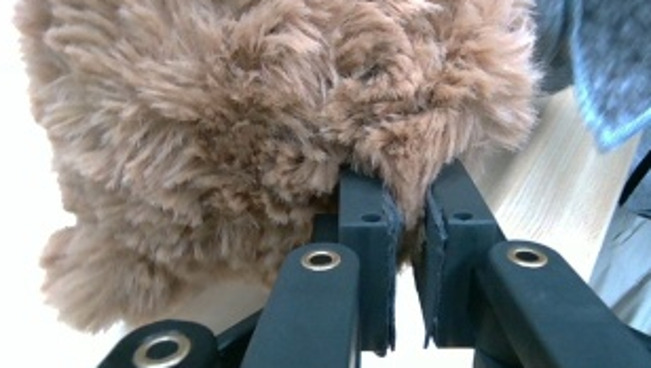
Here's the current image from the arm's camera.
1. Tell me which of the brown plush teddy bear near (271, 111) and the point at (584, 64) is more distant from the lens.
the point at (584, 64)
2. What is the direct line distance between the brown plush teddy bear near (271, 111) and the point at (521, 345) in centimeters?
6.4cm
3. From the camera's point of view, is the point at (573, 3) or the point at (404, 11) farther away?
the point at (573, 3)
